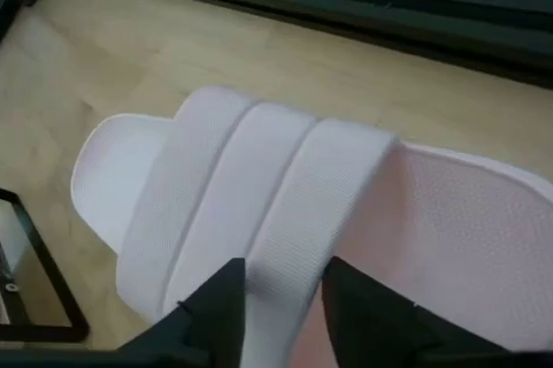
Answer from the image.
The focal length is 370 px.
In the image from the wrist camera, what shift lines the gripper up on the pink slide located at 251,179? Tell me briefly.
Jog 0.9 centimetres left and 2.4 centimetres up.
